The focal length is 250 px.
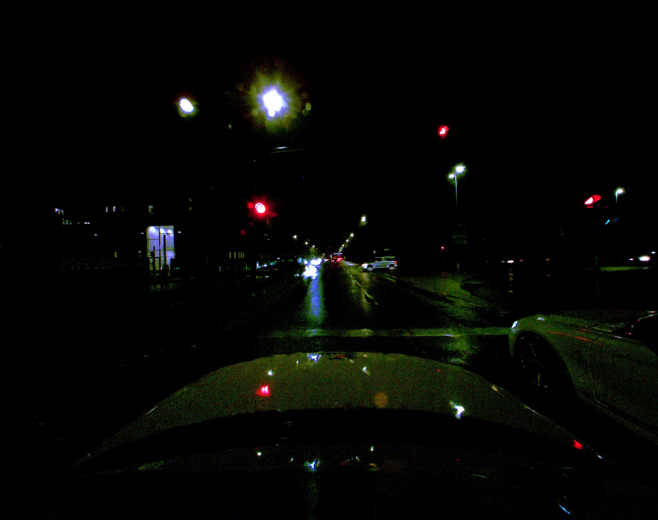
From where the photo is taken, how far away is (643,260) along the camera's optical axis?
87.9 feet

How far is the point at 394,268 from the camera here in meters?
27.4

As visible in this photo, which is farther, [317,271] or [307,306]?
[317,271]

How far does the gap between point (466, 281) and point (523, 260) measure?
1800 centimetres

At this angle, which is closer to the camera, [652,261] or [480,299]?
[480,299]

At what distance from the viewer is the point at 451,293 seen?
1017 centimetres

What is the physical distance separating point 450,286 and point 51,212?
1379 centimetres

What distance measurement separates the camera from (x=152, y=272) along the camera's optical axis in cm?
3271

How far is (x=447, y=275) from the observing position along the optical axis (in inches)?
740

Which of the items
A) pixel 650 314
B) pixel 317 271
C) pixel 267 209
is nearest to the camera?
pixel 650 314

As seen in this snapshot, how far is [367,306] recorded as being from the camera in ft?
26.1

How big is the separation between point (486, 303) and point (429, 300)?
5.76 ft

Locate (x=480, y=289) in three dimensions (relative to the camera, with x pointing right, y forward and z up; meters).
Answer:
(6.80, 11.37, -1.42)

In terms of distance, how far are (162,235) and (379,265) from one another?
25067 millimetres

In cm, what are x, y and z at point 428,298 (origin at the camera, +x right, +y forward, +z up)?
(354, 914, -148)

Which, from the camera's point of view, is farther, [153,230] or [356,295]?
[153,230]

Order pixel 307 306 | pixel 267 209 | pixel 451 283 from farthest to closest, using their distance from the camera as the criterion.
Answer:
pixel 451 283 > pixel 267 209 > pixel 307 306

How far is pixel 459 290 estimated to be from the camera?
11068 millimetres

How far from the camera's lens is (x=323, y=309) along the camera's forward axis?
25.4 ft

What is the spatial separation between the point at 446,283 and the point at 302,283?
809 cm

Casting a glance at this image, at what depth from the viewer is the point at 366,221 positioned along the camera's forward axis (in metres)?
56.6

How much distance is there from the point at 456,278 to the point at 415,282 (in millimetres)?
4002

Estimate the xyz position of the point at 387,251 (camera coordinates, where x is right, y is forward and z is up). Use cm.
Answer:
(998, 4604, 131)
